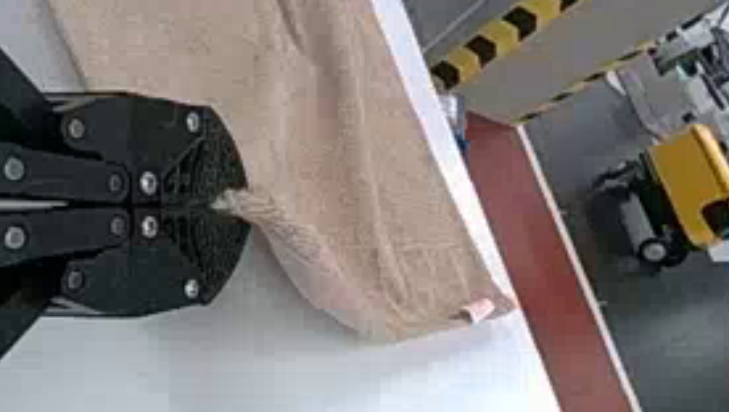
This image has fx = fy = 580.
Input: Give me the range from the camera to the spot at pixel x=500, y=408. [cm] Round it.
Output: 41
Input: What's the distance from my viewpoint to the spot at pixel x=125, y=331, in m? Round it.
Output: 0.26
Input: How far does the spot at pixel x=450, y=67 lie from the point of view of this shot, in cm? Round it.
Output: 230
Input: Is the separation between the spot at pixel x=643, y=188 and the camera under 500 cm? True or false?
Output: True
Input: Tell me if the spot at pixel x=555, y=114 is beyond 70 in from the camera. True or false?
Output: True
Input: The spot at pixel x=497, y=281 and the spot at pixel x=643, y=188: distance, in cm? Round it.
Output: 369
